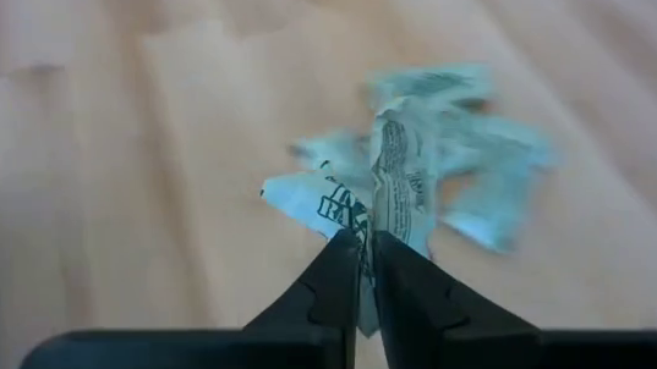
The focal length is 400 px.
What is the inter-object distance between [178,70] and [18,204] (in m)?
0.088

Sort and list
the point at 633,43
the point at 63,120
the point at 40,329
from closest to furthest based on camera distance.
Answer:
the point at 40,329, the point at 63,120, the point at 633,43

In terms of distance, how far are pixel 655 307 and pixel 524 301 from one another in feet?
0.156

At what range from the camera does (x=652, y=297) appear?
14.4 centimetres

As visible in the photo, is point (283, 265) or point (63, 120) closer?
point (283, 265)

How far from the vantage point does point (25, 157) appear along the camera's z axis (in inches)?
6.68

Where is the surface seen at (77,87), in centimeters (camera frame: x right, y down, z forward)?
(-11.9, -4.6, 18.6)

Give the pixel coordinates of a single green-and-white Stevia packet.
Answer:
[397, 181]

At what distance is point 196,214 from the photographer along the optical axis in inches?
6.23

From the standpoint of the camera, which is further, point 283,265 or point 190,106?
point 190,106

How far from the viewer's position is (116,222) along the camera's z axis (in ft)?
0.514

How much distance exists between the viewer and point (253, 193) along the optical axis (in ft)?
0.532

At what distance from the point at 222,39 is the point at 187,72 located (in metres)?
0.026

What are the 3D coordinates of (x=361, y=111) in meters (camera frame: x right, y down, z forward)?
(0.015, -0.033, 0.181)

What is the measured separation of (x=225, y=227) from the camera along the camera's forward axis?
156 millimetres

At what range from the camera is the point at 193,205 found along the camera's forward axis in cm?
16.0

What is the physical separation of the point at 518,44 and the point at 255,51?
133mm

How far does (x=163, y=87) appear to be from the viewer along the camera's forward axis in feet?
0.612
